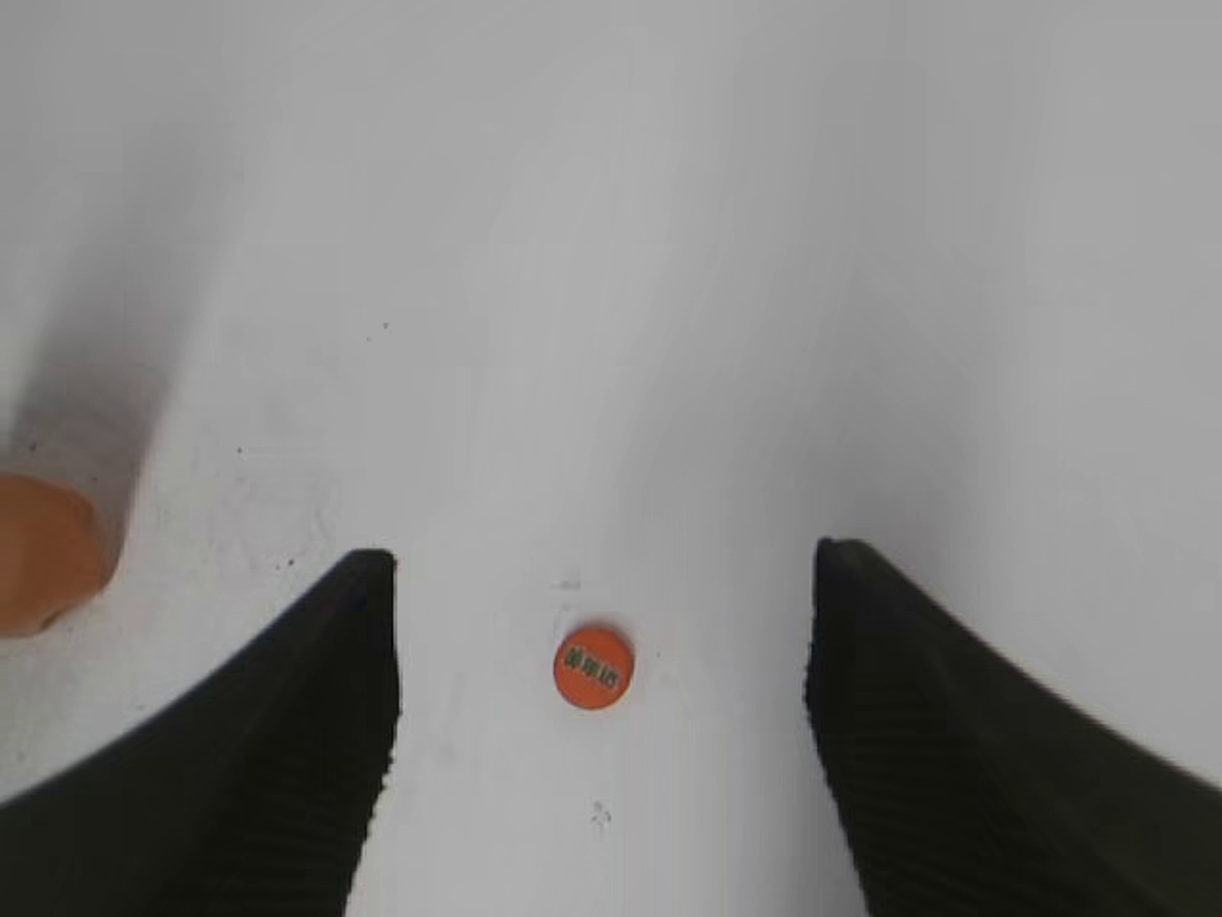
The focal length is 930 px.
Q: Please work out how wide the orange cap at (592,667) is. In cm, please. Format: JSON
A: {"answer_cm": 2.9}
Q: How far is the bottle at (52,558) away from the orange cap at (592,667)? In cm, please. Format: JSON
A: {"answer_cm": 19.7}
